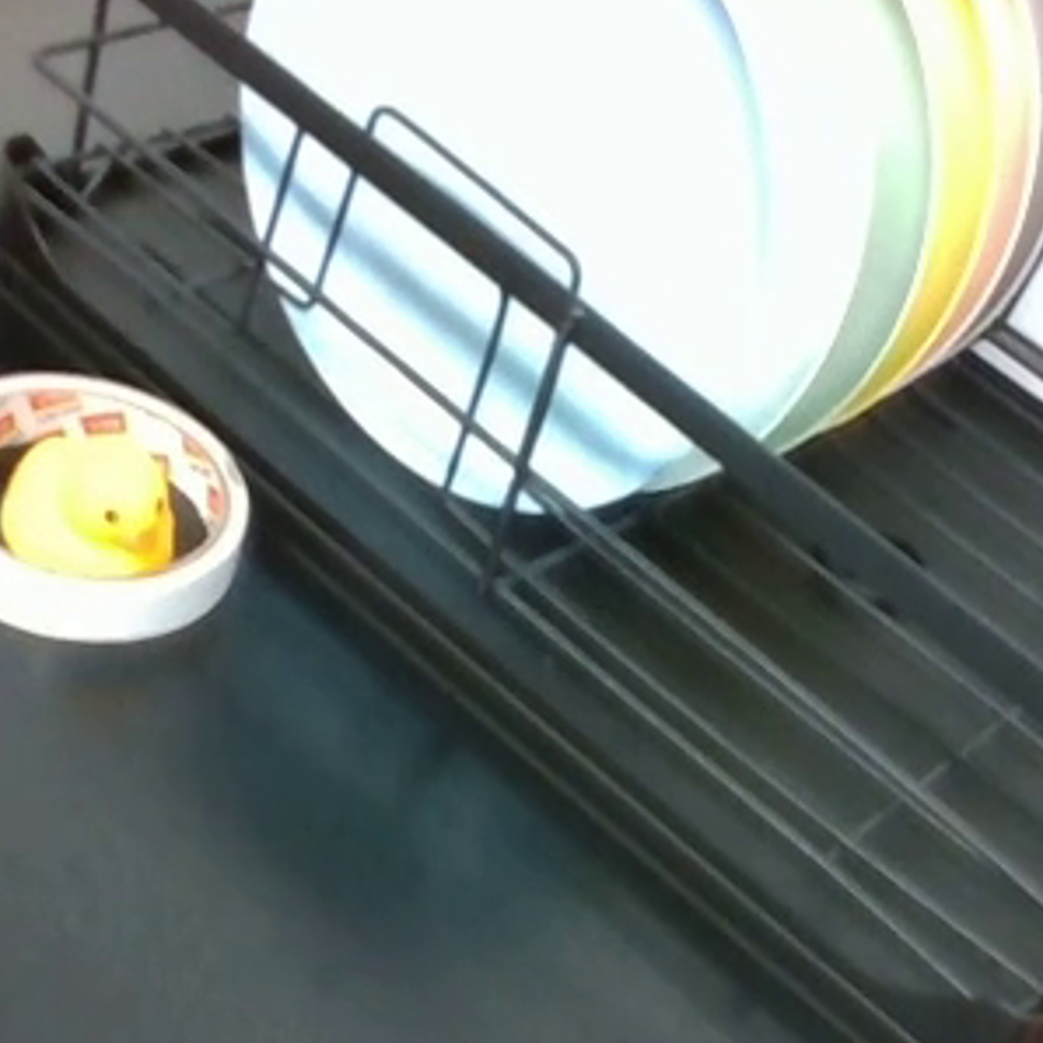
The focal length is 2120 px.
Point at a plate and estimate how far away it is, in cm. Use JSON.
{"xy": [642, 103], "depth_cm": 57.3}
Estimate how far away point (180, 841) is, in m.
0.541
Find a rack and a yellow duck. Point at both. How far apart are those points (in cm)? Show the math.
Rack: pixel (946, 698), depth ≈ 65.7 cm
Yellow duck: pixel (89, 498), depth ≈ 58.4 cm
Offset across the image ≈ 25.4 cm
Depth offset = 65.7 - 58.4 = 7.3 cm
Straight-line distance = √(offset across the image² + depth offset²) = √(25.4² + 7.3²) = 26.4 cm
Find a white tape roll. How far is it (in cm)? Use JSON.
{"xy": [12, 411], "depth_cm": 60.8}
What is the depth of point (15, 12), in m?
0.747
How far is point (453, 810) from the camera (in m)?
0.573
